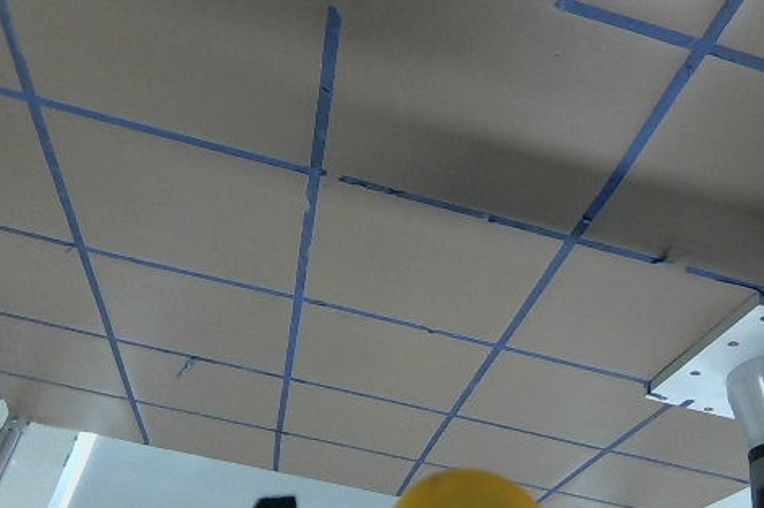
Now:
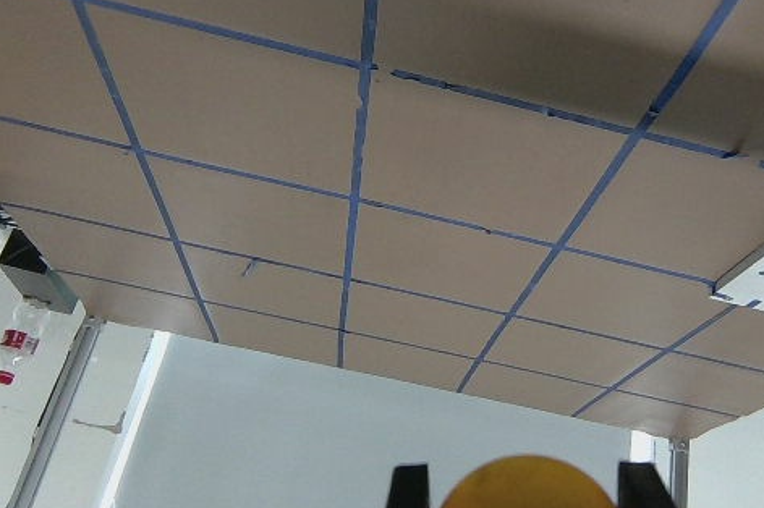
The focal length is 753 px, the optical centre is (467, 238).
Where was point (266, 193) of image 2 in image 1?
[209, 291]
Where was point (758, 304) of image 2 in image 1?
[691, 404]
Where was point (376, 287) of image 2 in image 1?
[317, 387]
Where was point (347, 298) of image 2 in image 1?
[286, 398]
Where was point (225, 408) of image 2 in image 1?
out of view
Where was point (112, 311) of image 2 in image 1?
[37, 411]
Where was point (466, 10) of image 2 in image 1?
[412, 124]
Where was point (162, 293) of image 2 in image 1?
[93, 393]
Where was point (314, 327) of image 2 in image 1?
[251, 429]
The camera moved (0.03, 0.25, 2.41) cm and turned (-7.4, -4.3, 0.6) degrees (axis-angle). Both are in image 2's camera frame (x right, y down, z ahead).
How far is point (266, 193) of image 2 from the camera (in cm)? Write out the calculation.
Same point in image 1: (209, 291)
Lens distortion: small
With the camera's turn undone = (209, 291) rotated by (7.4, 4.3, -0.6) degrees = (271, 196)
Disparity in x = 271 - 266 = 5 px, too small to triangulate
Depth by eye ≈ 86.5 cm
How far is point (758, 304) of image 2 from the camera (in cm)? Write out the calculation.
Same point in image 1: (691, 404)
Lens distortion: small
With the camera's turn undone = (691, 404) rotated by (7.4, 4.3, -0.6) degrees = (750, 305)
Disparity in x = 750 - 758 = -8 px, too small to triangulate
Depth by eye ≈ 88.7 cm
